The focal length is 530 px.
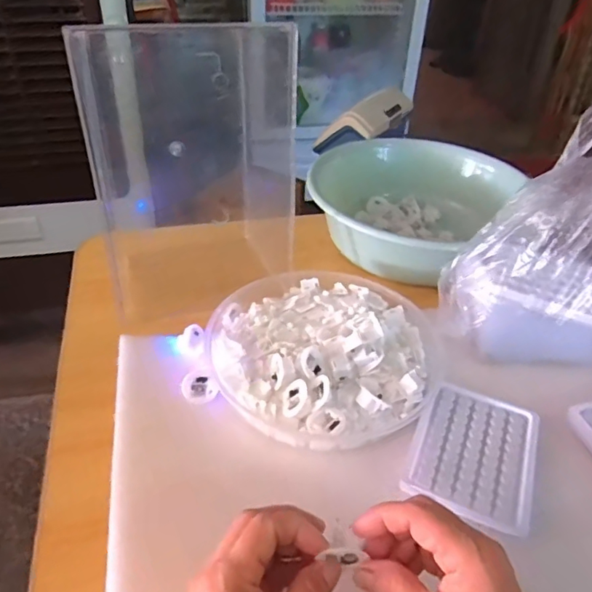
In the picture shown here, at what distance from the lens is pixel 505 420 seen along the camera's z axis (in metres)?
0.475

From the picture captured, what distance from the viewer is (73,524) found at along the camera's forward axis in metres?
0.420

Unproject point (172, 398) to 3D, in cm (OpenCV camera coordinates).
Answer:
(-11.3, 9.3, 48.1)

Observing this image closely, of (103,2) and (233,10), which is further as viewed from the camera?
(233,10)

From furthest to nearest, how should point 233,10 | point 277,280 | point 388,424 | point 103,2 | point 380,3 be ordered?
point 233,10 → point 380,3 → point 103,2 → point 277,280 → point 388,424

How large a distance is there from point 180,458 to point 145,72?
4.545ft

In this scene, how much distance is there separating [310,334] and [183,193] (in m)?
1.337

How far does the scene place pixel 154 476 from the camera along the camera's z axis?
0.427 m

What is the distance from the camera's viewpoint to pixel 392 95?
122.3cm

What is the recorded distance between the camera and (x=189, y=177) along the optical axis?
175.1 centimetres

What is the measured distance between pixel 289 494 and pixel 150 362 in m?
0.185

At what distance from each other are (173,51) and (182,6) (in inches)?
23.42

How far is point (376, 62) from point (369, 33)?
10.1 cm

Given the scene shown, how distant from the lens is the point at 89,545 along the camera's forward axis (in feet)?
1.360

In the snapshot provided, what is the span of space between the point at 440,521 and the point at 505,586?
43 millimetres

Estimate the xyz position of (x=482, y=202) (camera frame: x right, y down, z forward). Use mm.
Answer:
(272, -136, 771)

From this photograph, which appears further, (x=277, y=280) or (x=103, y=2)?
(x=103, y=2)

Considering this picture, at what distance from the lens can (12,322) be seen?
5.028 feet

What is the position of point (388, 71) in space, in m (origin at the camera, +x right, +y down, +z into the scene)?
(0.341, -0.831, 1.958)

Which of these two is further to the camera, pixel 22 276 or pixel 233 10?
pixel 233 10

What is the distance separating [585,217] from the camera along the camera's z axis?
44.2 centimetres

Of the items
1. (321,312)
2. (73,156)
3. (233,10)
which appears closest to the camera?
(321,312)

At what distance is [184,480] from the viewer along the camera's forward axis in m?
0.439
